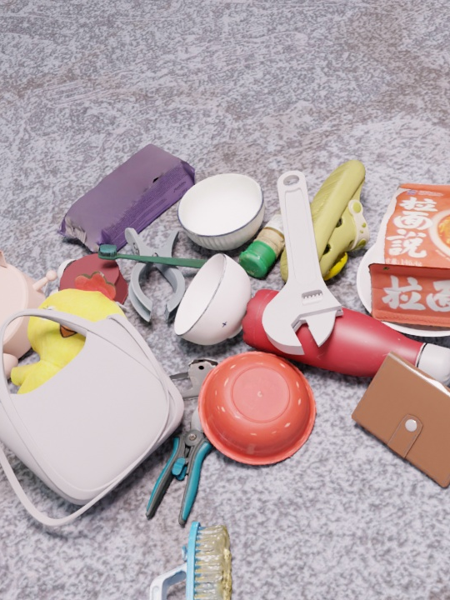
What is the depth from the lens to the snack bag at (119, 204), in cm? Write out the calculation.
Edge pixels: (79, 240), (179, 158)
Actual size across the view ≈ 18.9 cm
Size in pixels = √((179 − 79)² + (240 − 158)²) = 129 px
Focal length ≈ 760 px
Depth = focal length × actual size / size in pixels = 760 × 18.9 / 129 = 111.3 cm
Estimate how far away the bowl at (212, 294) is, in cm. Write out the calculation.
Edge pixels: (231, 258), (195, 344)
Actual size across the view ≈ 11.2 cm
Size in pixels = √((231 − 195)² + (344 − 258)²) = 93 px
Depth = focal length × actual size / size in pixels = 760 × 11.2 / 93 = 91.5 cm
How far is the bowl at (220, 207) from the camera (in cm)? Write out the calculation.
Edge pixels: (177, 212), (264, 212)
Actual size across the view ≈ 11.7 cm
Size in pixels = 264 − 177 = 87 px
Depth = focal length × actual size / size in pixels = 760 × 11.7 / 87 = 102.2 cm
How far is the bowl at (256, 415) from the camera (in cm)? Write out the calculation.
Edge pixels: (197, 408), (315, 408)
Actual size across the view ≈ 12.8 cm
Size in pixels = 315 − 197 = 118 px
Depth = focal length × actual size / size in pixels = 760 × 12.8 / 118 = 82.4 cm
